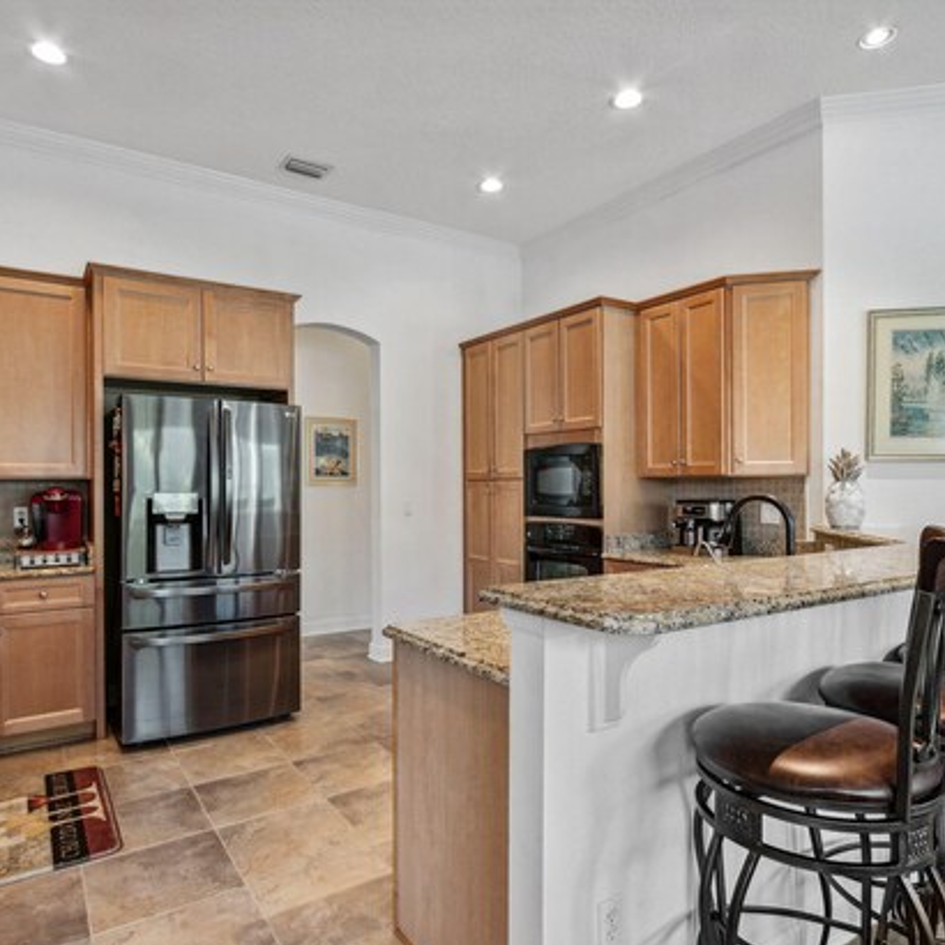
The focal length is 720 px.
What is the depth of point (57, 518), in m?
3.73
